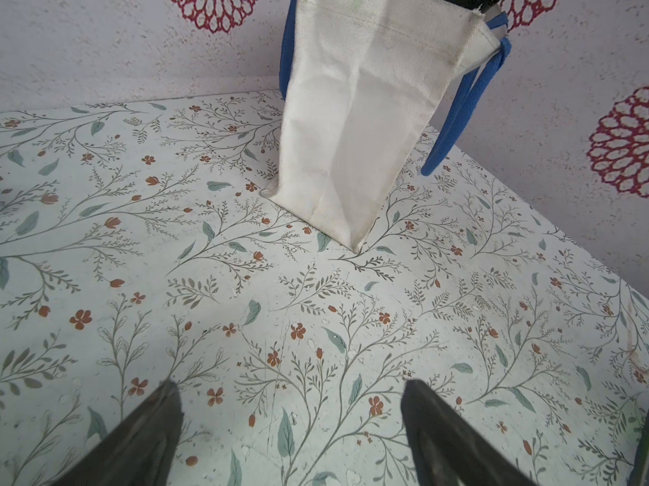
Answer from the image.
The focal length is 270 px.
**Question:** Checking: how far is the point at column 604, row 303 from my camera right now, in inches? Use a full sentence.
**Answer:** Looking through the camera, the point at column 604, row 303 is about 17.4 in away.

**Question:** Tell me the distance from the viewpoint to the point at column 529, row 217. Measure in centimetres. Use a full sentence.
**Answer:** In this image, the depth of the point at column 529, row 217 is roughly 51.8 cm.

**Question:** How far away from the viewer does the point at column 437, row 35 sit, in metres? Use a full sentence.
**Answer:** The depth of the point at column 437, row 35 is 0.209 m.

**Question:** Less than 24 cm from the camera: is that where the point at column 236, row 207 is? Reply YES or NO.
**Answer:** NO.

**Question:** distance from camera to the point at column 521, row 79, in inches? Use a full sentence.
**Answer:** Looking through the camera, the point at column 521, row 79 is about 22.8 in away.

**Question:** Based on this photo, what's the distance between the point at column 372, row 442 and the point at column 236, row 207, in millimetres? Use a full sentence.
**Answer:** The vector from the point at column 372, row 442 to the point at column 236, row 207 has a length of 274 mm.

